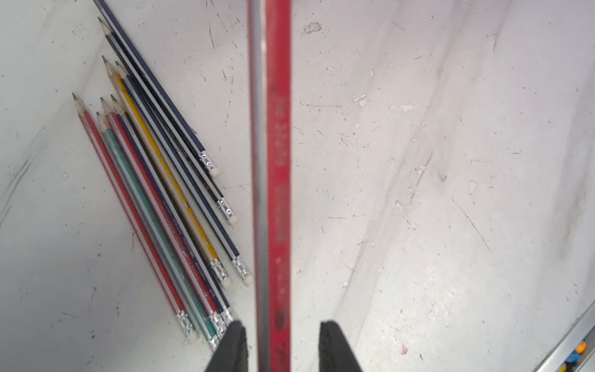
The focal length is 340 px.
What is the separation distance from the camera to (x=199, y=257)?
236mm

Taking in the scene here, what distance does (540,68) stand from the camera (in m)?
0.286

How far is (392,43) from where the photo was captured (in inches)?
10.92

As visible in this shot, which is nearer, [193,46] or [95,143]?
[95,143]

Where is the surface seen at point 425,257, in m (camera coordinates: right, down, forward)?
(0.092, 0.047, 0.254)

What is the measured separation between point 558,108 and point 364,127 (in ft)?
0.542

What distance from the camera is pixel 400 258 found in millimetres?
252

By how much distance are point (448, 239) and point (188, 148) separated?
0.200 metres

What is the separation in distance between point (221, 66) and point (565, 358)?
317mm

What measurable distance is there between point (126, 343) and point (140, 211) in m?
0.080

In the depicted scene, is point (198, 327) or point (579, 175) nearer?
point (198, 327)

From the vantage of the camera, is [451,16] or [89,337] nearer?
[89,337]

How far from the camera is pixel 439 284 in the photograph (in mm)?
252

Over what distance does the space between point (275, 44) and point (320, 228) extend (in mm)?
191

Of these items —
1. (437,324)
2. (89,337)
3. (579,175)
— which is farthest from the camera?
(579,175)

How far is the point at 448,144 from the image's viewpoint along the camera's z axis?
10.56 inches

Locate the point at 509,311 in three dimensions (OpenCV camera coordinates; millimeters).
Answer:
(149, 81, 254)

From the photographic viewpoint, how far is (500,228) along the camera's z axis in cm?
26.2

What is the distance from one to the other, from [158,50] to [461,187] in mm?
256

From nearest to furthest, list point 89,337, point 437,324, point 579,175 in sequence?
point 89,337, point 437,324, point 579,175

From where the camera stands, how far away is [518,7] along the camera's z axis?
0.962 feet

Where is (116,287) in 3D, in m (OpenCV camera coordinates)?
(-0.122, 0.062, 0.233)

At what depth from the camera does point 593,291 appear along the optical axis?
10.29 inches
